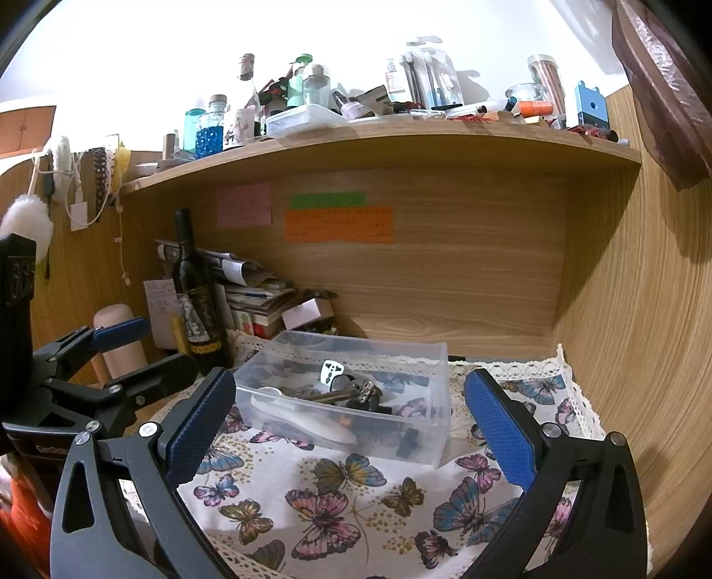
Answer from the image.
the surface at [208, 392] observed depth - 86 mm
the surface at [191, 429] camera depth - 69 mm
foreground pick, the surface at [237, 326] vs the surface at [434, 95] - The surface at [434, 95]
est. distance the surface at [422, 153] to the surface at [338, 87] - 258 mm
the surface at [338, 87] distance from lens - 401 mm
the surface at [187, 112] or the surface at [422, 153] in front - The surface at [422, 153]
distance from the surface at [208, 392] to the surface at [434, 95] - 462 mm
